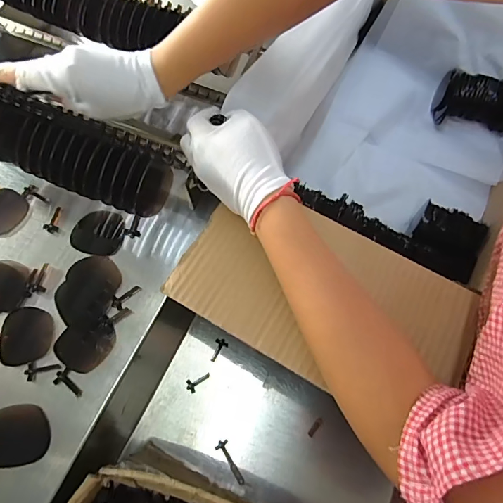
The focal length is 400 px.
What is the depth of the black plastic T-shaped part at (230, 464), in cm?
46.0
